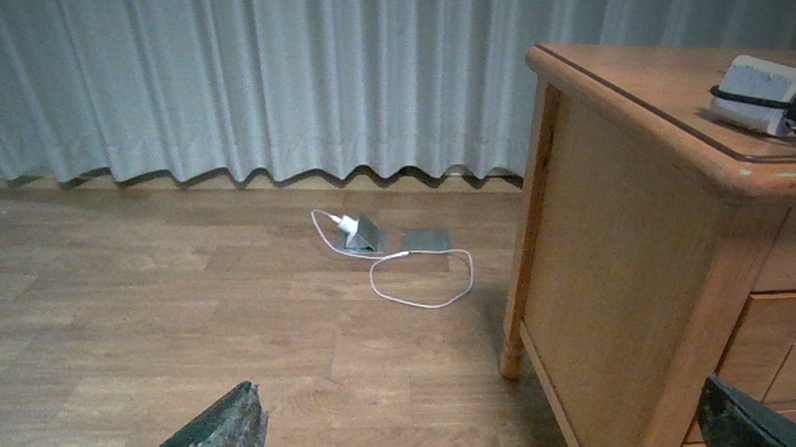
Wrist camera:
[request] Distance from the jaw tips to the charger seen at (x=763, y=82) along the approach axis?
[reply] It's 26.7 centimetres.
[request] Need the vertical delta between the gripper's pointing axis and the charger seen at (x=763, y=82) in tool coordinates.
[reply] 2.2 centimetres up in the tool frame.
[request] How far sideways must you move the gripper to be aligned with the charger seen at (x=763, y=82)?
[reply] Looks like 20.0 centimetres right.
